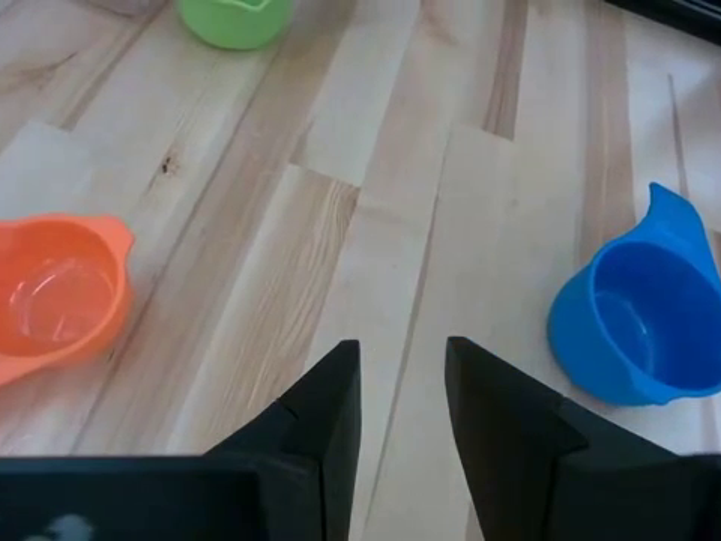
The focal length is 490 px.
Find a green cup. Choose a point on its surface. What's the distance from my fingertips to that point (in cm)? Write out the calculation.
Where the fingertips would meet: pixel (402, 361), depth ≈ 11.0 cm
Green cup: pixel (235, 23), depth ≈ 28.5 cm
Ahead = object depth - fingertip depth = 28.5 - 11.0 = 17.5 cm
Right of the fingertips ≈ -8.2 cm
Down from the fingertips ≈ -16.8 cm
Straight-line distance = √(ahead² + right² + down²) = √(17.5² + (-8.2)² + (-16.8)²) = 25.6 cm
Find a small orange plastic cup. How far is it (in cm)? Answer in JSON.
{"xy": [24, 313], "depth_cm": 20.1}
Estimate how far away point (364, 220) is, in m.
0.271
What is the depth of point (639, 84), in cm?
39.5
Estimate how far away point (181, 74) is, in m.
0.292
